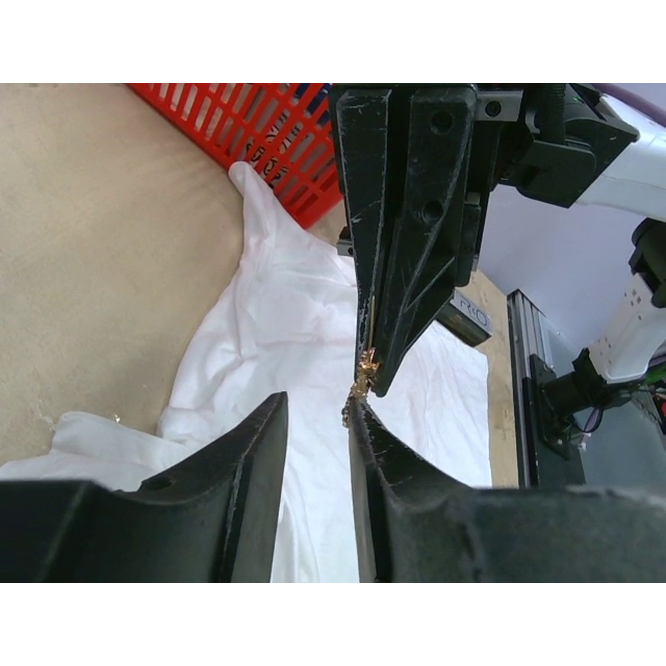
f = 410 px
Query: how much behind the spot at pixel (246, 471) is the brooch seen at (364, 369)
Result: roughly 0.094 m
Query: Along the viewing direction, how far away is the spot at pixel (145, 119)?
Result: roughly 0.424 m
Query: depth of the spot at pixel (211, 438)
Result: roughly 0.278 m
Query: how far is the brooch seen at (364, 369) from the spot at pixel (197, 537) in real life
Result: roughly 0.127 m
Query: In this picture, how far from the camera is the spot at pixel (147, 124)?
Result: roughly 0.423 m
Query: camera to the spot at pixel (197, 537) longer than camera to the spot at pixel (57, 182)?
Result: no
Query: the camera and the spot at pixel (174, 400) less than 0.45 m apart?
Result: yes
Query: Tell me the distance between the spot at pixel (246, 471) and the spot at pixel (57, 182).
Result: roughly 0.355 m
